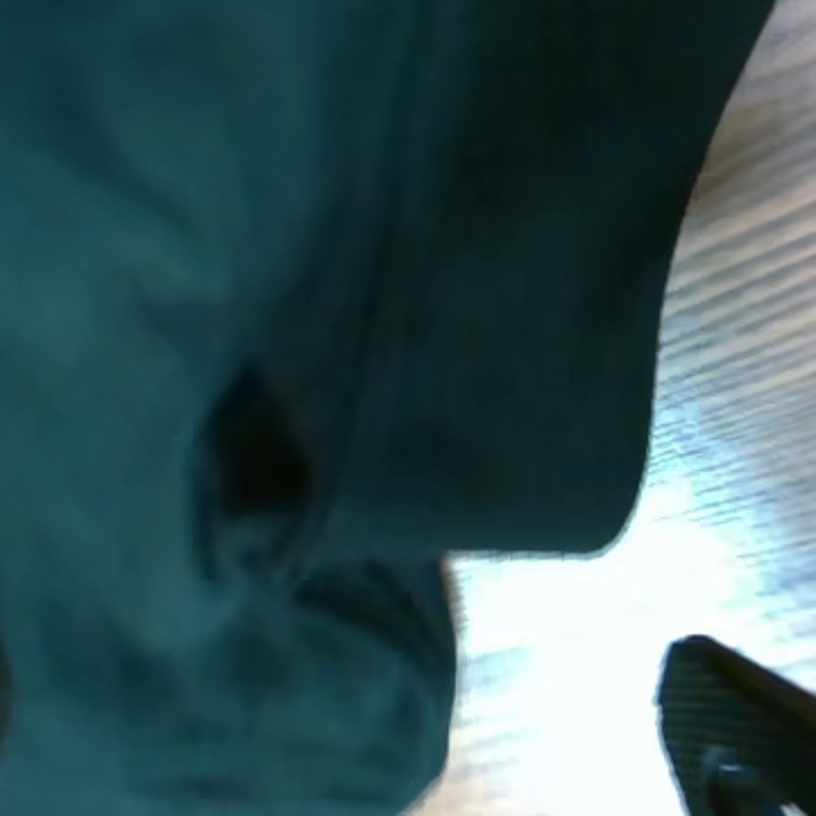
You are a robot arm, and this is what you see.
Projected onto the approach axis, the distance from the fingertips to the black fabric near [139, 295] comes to 0.081 m.
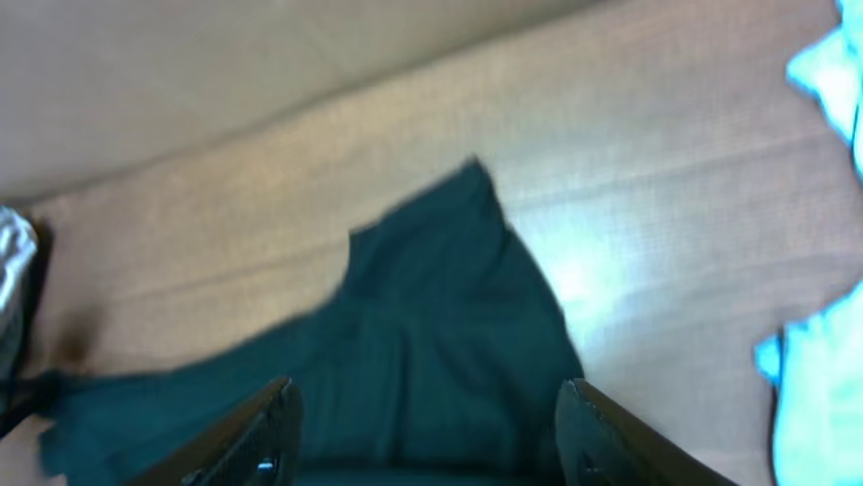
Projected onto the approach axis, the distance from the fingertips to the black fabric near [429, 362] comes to 0.227 m.
